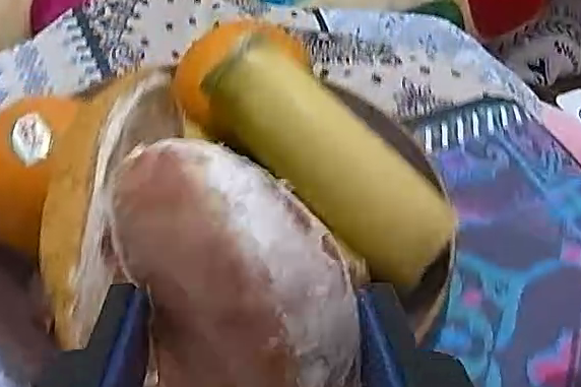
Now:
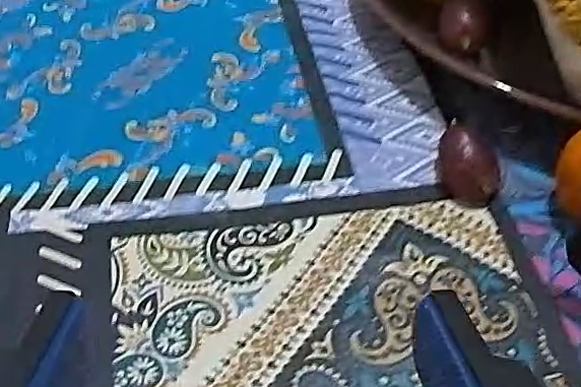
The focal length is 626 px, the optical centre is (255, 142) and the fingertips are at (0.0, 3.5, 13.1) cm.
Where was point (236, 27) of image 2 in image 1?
out of view
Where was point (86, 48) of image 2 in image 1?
out of view
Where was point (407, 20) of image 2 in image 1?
[7, 280]
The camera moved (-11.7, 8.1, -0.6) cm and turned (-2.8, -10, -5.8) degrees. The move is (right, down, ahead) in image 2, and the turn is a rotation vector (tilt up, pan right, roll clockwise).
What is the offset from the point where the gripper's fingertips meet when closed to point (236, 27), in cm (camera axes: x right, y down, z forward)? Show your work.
In image 1: out of view, so can't triangulate
Estimated depth ~ 25.4 cm
Right of the camera = (x - centre x) * depth / focal length = (236 - 255) * 25.4 / 626 = -0.8 cm
Down from the camera = (y - centre y) * depth / focal length = (27 - 142) * 25.4 / 626 = -4.7 cm
From the fingertips = (right, down, depth) - fingertips = (-0.8, -4.7, 25.4) - (0.0, 3.5, 13.1) = (-0.8, -8.2, 12.3) cm
Between the fingers? no
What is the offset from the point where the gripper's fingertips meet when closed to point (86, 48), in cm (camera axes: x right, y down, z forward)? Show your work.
In image 1: out of view, so can't triangulate
Estimated depth ~ 24.7 cm
Right of the camera ~ -6.9 cm
Down from the camera ~ -3.9 cm
From the fingertips = (right, down, depth) - fingertips = (-6.9, -3.9, 24.7) - (0.0, 3.5, 13.1) = (-6.9, -7.4, 11.6) cm
Between the fingers? no
